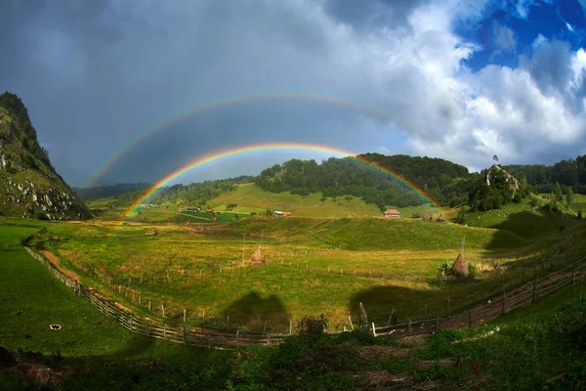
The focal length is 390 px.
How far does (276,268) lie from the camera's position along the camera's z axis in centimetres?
5669

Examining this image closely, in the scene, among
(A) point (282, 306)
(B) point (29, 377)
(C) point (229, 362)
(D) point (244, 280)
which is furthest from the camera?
(D) point (244, 280)

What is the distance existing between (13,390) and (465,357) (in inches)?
559

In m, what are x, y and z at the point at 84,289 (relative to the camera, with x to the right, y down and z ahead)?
(-21.55, 9.74, 40.25)

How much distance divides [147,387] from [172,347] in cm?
1400

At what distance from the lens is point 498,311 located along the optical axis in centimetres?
2458

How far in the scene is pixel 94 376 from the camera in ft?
47.2

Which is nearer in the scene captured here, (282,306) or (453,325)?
(453,325)

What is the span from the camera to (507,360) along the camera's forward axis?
12.8 m

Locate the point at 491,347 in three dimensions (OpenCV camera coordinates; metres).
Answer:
(7.23, 5.52, 14.16)

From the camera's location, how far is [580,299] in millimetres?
16891

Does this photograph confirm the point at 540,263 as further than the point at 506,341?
Yes

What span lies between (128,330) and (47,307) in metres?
9.81

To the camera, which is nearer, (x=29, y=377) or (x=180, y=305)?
(x=29, y=377)

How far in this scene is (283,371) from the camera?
14.5 m

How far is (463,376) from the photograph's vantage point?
472 inches

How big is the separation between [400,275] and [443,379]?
43914 mm

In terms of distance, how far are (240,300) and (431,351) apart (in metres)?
27.6

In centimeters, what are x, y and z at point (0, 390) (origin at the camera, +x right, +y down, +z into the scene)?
(-815, 543, 1085)

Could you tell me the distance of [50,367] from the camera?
14.6 meters

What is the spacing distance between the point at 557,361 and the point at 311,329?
1044 cm

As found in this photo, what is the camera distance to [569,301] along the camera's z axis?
707 inches

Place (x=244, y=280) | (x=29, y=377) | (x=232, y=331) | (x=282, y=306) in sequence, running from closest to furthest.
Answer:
(x=29, y=377) → (x=232, y=331) → (x=282, y=306) → (x=244, y=280)
